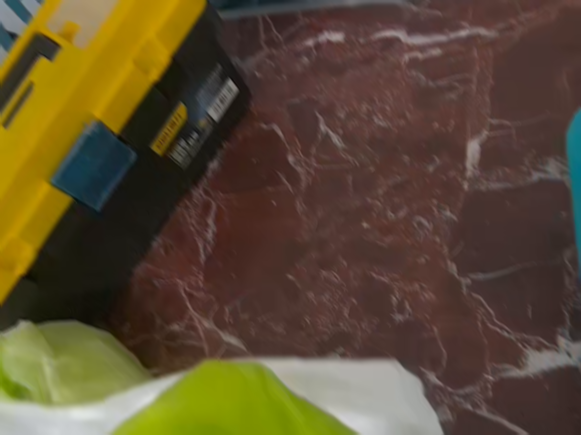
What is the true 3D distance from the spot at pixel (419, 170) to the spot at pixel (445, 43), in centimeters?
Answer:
~12.5 centimetres
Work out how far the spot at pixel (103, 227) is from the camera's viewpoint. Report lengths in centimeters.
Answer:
I'd say 46.3 centimetres.
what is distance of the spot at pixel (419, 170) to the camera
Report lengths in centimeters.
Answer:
I'd estimate 43.6 centimetres.
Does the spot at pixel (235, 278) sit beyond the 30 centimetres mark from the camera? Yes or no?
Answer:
Yes.
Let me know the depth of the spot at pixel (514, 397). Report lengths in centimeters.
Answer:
The depth is 33.7 centimetres.
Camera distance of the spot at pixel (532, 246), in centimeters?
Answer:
Roughly 37.3 centimetres from the viewpoint.
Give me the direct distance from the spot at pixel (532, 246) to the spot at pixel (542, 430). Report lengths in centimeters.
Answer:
~12.3 centimetres
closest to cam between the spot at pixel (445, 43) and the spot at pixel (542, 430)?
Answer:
Looks like the spot at pixel (542, 430).
